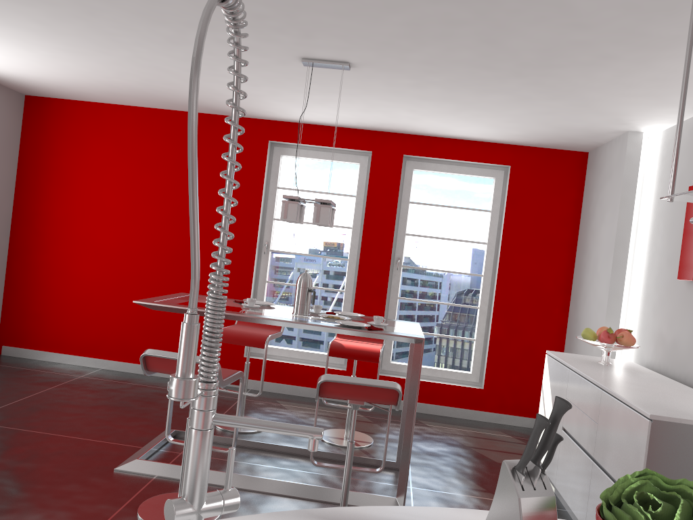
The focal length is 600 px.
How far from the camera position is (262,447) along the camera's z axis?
4151 mm

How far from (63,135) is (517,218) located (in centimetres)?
448

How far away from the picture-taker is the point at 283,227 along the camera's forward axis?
590 cm

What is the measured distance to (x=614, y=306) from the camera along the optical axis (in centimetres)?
461

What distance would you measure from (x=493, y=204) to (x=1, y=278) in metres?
4.88

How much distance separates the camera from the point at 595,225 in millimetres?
5097

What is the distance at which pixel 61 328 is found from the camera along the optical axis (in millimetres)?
5955

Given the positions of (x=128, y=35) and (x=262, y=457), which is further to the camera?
(x=262, y=457)

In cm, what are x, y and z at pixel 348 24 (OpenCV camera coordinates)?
(1, -122, 312)

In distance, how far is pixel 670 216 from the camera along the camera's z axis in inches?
165

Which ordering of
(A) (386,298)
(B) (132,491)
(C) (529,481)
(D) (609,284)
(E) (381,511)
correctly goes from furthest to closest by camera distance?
(A) (386,298), (D) (609,284), (B) (132,491), (E) (381,511), (C) (529,481)

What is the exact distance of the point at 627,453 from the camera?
9.23 ft

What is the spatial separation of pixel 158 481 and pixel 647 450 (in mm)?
2560

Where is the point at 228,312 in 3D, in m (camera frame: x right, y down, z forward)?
(-0.68, 0.30, 3.48)

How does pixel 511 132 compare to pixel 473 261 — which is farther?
pixel 473 261

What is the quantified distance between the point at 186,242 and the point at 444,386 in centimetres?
284

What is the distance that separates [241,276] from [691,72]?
403 centimetres

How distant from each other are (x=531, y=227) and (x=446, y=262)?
0.84 metres

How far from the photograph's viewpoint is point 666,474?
2.62 metres

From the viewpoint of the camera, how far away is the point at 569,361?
399 centimetres

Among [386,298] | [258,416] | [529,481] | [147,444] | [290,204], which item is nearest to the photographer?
[529,481]

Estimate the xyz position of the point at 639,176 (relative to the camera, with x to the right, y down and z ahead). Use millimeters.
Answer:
(2314, -659, 4733)

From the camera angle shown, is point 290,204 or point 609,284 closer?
point 290,204
